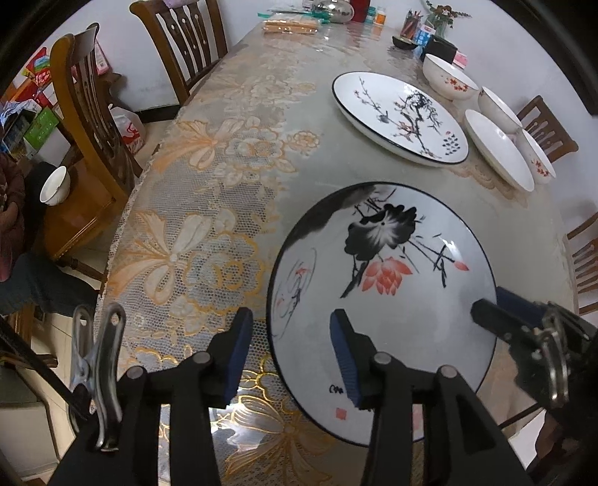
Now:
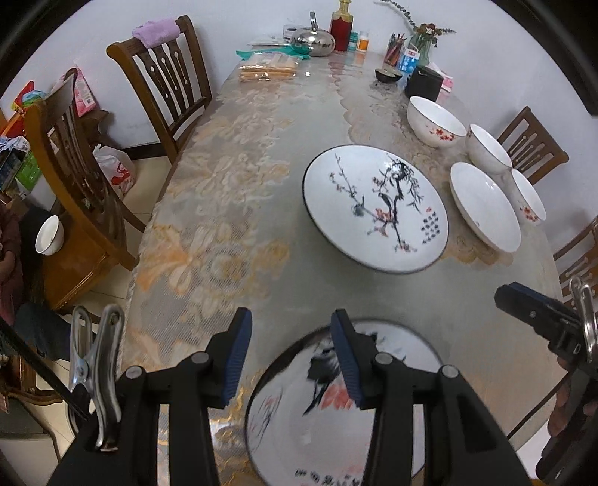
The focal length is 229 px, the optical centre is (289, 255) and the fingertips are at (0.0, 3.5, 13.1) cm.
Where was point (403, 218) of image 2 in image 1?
[425, 134]
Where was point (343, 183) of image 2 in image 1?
[367, 100]
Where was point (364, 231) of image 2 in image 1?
[390, 134]
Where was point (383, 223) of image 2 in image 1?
[407, 132]
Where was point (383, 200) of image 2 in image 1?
[405, 118]
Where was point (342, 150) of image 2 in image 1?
[366, 75]
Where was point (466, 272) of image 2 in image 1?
[486, 194]
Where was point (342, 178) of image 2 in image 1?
[366, 96]
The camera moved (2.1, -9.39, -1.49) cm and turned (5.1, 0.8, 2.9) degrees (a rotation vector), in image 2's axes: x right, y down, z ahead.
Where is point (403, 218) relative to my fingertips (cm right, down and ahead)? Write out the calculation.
Match in image 1: (425, 134)
Lens distortion: too large to triangulate
Depth by eye: about 24.7 cm
Right of the camera: about 13.6 cm
Down from the camera: about -4.4 cm
Offset = (right, down, depth) - fingertips = (13.6, -4.4, 24.7) - (0.0, 3.5, 13.1) = (13.6, -7.9, 11.6) cm
Would closing now pinch that exact spot? no
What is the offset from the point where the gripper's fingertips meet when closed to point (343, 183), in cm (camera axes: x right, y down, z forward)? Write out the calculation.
Match in image 1: (367, 100)
Lens distortion: too large to triangulate
Depth by eye: about 26.4 cm
Right of the camera: about 6.6 cm
Down from the camera: about -8.7 cm
Offset = (right, down, depth) - fingertips = (6.6, -8.7, 26.4) - (0.0, 3.5, 13.1) = (6.6, -12.2, 13.3) cm
Would closing now pinch that exact spot? no
